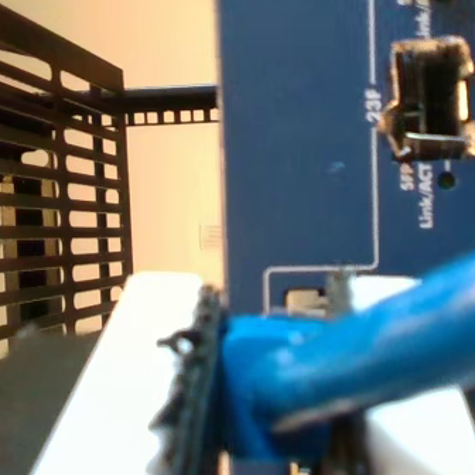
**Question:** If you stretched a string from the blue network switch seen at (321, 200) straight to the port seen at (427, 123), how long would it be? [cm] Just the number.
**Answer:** 1.8

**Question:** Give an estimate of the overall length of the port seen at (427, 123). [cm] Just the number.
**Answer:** 1.6

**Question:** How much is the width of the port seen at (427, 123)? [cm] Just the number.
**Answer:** 1.0

